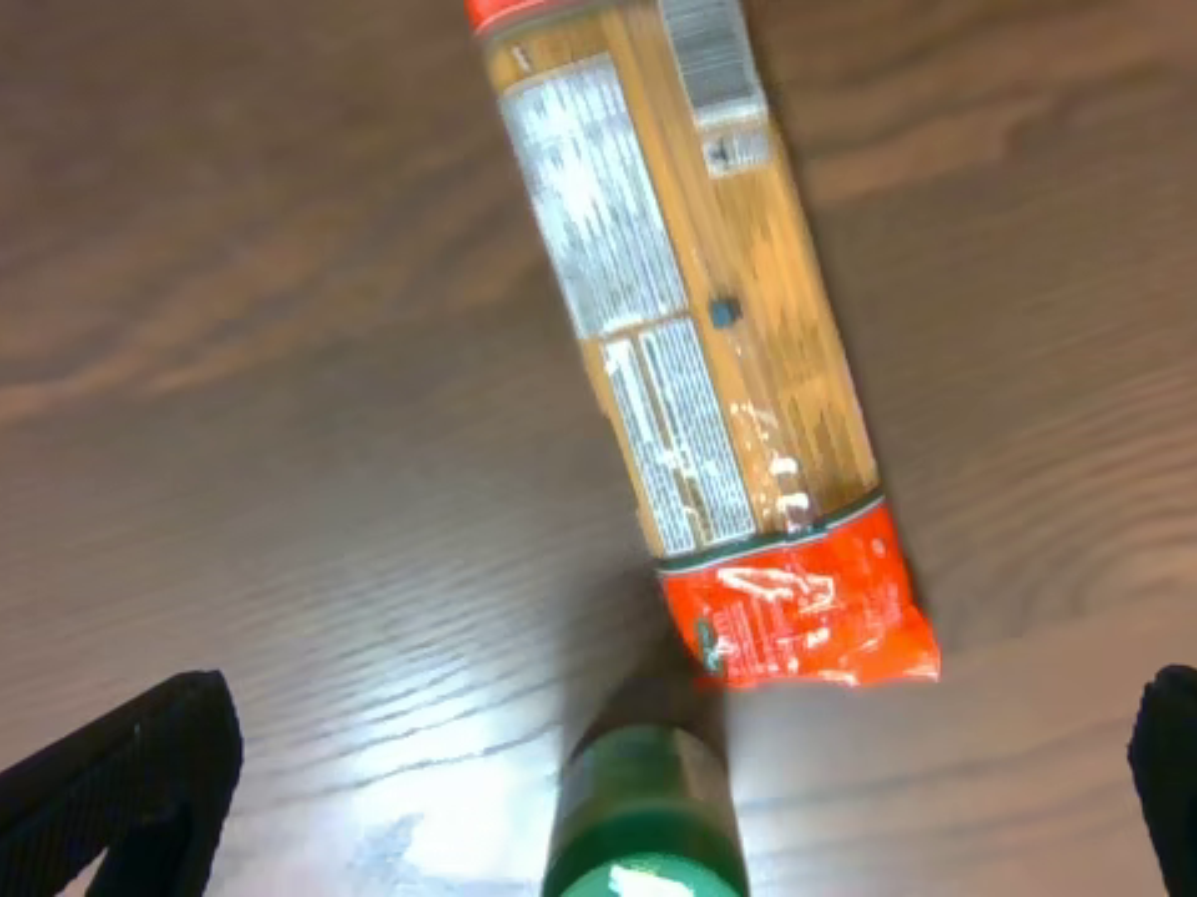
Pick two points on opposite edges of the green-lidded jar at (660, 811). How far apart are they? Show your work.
True size ≈ 5.8 cm
Edge pixels: (559, 811), (731, 811)
Apparent size = 731 - 559 = 172 px
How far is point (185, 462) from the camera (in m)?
0.289
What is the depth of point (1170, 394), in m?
0.312
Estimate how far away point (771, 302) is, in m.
0.266
